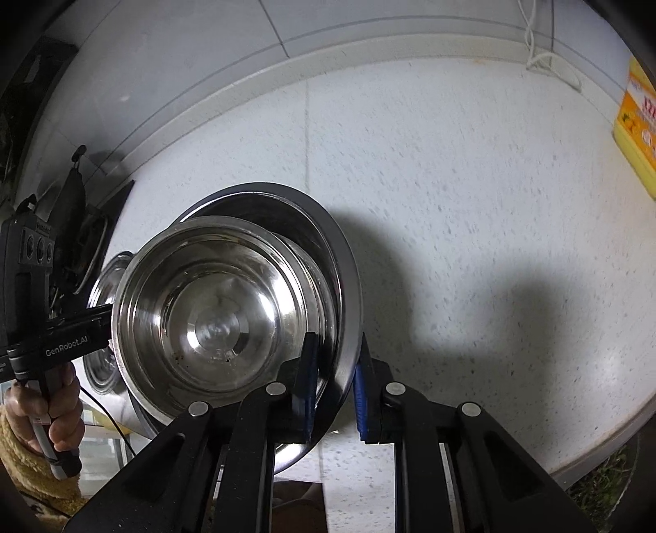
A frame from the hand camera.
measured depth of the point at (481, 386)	130 mm.
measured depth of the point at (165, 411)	102 mm.
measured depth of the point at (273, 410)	70 mm.
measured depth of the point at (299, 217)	140 mm.
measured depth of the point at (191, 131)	419 mm.
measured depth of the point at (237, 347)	138 mm.
